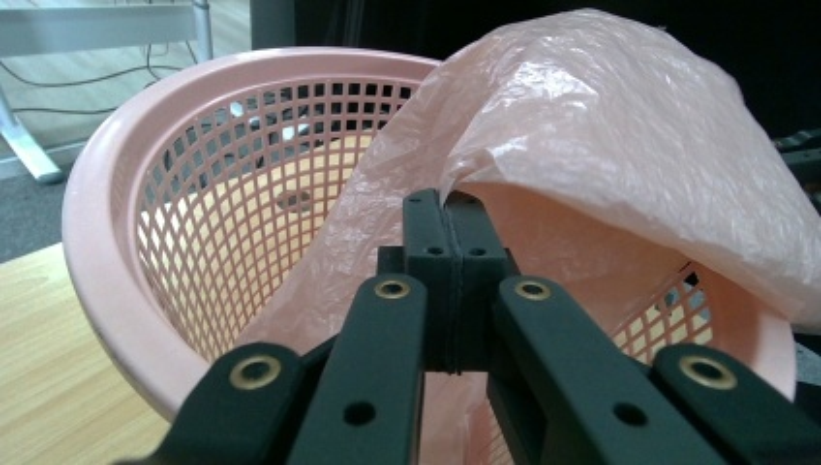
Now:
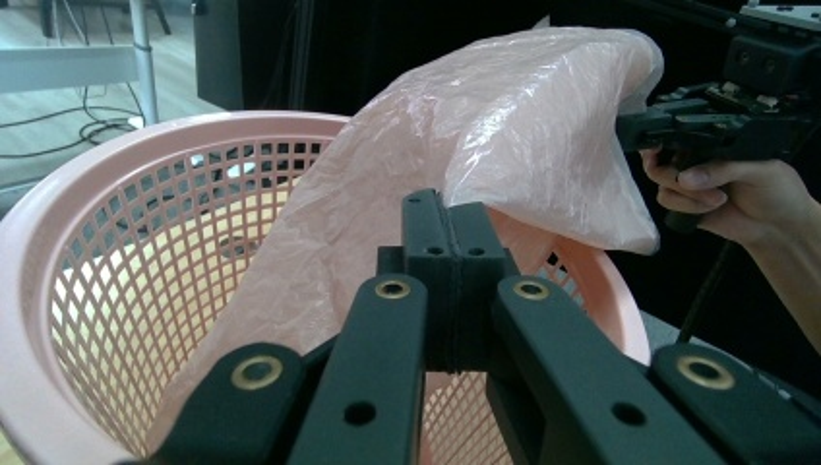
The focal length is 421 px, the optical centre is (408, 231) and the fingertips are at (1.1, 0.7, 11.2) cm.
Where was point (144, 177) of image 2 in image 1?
[203, 119]
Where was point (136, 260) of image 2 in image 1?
[199, 209]
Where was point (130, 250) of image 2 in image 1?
[193, 199]
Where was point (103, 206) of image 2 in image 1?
[168, 148]
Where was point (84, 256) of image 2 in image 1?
[156, 201]
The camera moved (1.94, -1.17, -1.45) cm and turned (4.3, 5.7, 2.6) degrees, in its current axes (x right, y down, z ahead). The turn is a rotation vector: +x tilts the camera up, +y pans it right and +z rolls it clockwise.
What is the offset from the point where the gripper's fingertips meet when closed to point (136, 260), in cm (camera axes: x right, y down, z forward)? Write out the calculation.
Match in image 1: (199, 209)
Lens distortion: small
Without the rotation = (199, 209) rotated by (-4.3, -5.7, -2.6) degrees = (144, 251)
Shift in y = 251 − 260 = -9 px, too small to triangulate
Depth ≈ 23.4 cm
Right of the camera ≈ -15.3 cm
Down from the camera ≈ 1.6 cm
Offset = (right, down, depth) − fingertips = (-15.3, 1.6, 23.4) − (1.1, 0.7, 11.2) = (-16.4, 0.9, 12.2) cm
If I closed now, would that point be between the fingertips? no
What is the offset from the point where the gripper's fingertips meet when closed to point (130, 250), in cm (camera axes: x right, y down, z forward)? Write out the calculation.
Match in image 1: (193, 199)
Lens distortion: small
Without the rotation = (193, 199) rotated by (-4.3, -5.7, -2.6) degrees = (137, 241)
Shift in y = 241 − 250 = -9 px, too small to triangulate
Depth ≈ 22.9 cm
Right of the camera ≈ -15.3 cm
Down from the camera ≈ 1.1 cm
Offset = (right, down, depth) − fingertips = (-15.3, 1.1, 22.9) − (1.1, 0.7, 11.2) = (-16.4, 0.4, 11.7) cm
If I closed now, would that point be between the fingertips? no
